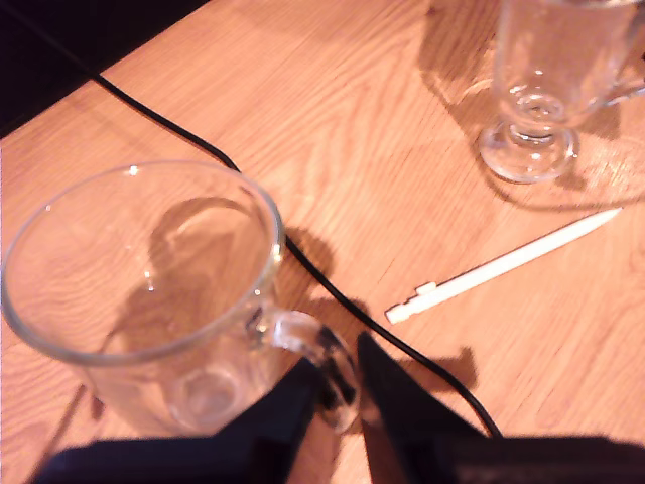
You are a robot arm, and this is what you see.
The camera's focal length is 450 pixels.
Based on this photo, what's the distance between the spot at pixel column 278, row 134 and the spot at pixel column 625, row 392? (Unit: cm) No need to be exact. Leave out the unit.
24
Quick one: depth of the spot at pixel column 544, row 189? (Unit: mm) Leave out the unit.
271
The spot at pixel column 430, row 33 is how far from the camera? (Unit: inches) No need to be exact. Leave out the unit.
12
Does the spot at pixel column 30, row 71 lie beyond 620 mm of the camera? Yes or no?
no
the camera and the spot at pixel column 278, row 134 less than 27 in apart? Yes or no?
yes
